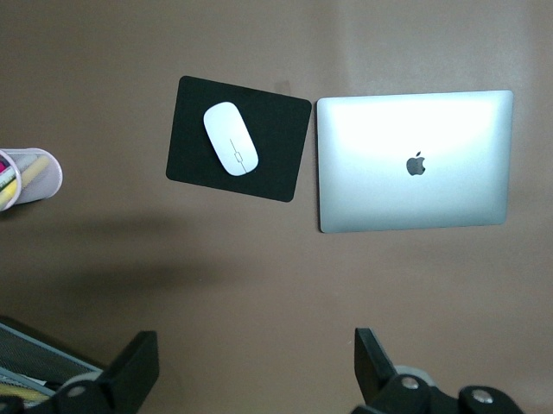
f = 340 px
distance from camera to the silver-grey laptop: 20.6 inches
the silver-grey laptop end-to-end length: 11.9 inches
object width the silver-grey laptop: 8.3 inches
